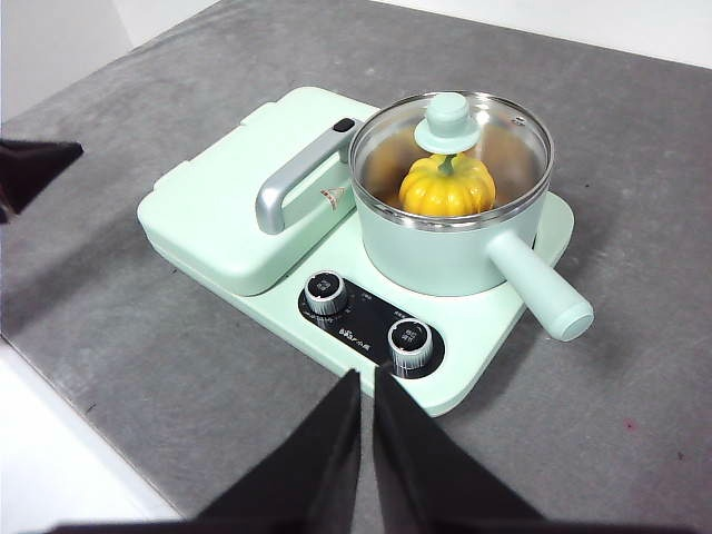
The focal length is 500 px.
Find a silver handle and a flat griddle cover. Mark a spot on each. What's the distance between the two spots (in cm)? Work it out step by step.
Silver handle: pixel (292, 184), depth ≈ 42.4 cm
Flat griddle cover: pixel (239, 200), depth ≈ 46.5 cm
Offset across the image ≈ 5.5 cm
Depth offset = 46.5 - 42.4 = 4.1 cm
Distance = √(offset across the image² + depth offset²) = √(5.5² + 4.1²) = 6.9 cm
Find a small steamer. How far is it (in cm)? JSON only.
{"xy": [467, 250], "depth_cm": 36.8}
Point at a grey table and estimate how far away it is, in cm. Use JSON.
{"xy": [623, 368], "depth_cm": 41.5}
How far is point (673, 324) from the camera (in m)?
0.435
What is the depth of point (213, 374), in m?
0.454
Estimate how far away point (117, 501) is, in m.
0.391
